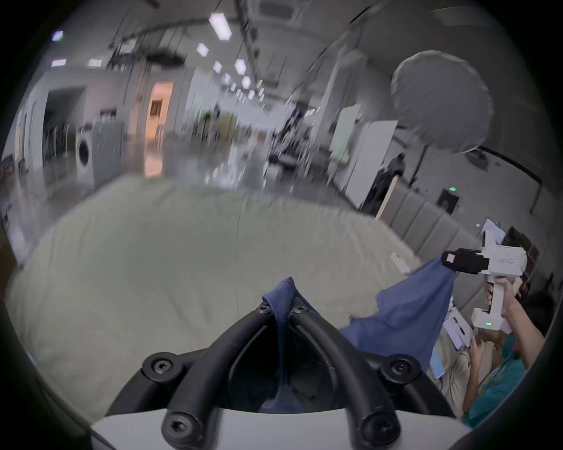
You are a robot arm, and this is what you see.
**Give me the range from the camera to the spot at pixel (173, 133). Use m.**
4.97 m

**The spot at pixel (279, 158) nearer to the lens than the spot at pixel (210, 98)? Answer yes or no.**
Yes

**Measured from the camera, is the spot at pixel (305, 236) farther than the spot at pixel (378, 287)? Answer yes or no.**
Yes

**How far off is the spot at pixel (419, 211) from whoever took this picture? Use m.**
0.86 m

